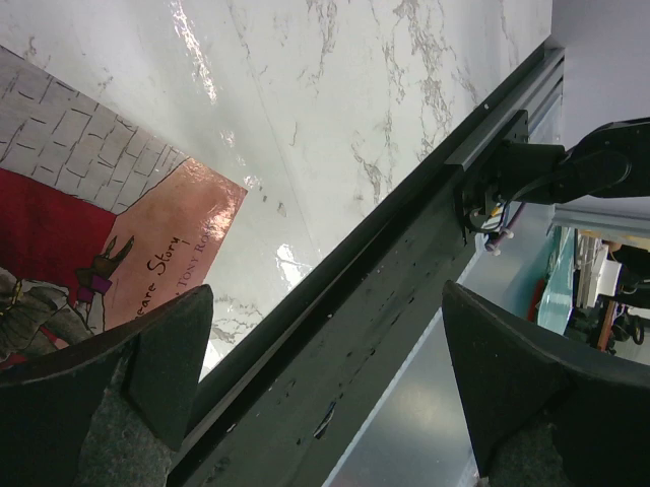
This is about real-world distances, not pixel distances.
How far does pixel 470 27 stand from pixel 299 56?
221 millimetres

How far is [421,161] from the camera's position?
1.117 ft

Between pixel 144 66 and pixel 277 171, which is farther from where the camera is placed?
pixel 277 171

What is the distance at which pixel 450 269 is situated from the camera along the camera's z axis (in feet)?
1.311

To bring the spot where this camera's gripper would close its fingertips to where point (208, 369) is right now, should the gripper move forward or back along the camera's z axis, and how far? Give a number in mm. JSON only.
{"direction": "forward", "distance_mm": 47}

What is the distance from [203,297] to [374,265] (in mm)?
175

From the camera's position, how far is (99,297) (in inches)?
5.54

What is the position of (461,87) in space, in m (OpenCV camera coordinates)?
(0.117, -0.141, 0.355)

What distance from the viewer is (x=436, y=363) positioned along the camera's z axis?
1.378 feet

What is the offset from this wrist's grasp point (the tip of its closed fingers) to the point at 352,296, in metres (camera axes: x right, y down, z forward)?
(0.017, 0.018, 0.131)

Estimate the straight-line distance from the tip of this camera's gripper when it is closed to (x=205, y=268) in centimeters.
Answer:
5.6

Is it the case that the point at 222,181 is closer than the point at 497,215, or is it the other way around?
the point at 222,181

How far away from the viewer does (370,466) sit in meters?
0.347

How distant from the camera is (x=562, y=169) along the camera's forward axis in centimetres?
37.4

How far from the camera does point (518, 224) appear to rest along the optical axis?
0.564m

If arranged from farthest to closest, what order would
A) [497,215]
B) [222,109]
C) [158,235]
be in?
[497,215], [222,109], [158,235]

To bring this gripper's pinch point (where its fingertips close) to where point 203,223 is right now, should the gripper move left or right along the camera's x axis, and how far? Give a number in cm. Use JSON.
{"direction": "left", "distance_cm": 5.0}

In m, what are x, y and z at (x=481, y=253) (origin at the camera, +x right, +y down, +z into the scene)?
(0.177, 0.009, 0.467)

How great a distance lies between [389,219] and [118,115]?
21.4 cm

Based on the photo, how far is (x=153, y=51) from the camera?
148mm

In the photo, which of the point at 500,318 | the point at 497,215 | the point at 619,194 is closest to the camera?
the point at 500,318

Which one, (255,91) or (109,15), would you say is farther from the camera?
(255,91)

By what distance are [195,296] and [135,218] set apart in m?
0.039

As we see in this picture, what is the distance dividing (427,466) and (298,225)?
378 millimetres

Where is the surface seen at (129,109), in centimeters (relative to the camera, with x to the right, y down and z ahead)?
(-7.4, -5.0, 14.5)

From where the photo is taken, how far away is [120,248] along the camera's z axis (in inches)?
5.58

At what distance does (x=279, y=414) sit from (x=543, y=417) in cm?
19.2
